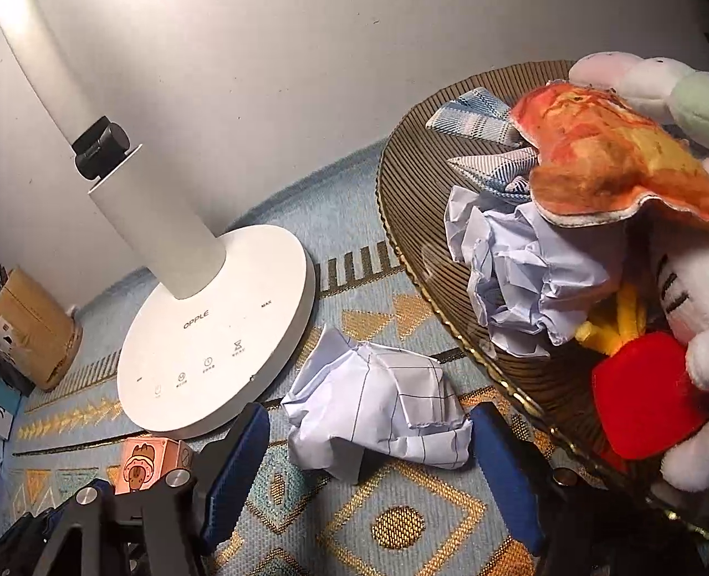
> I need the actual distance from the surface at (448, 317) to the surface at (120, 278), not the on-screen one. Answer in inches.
13.8 in.
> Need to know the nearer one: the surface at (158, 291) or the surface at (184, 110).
The surface at (184, 110).
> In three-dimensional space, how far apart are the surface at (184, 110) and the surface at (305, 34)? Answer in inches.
4.0 in.
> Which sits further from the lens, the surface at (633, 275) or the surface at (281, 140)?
The surface at (281, 140).
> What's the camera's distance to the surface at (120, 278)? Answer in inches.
11.8 in.
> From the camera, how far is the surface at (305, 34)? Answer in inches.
7.2 in.
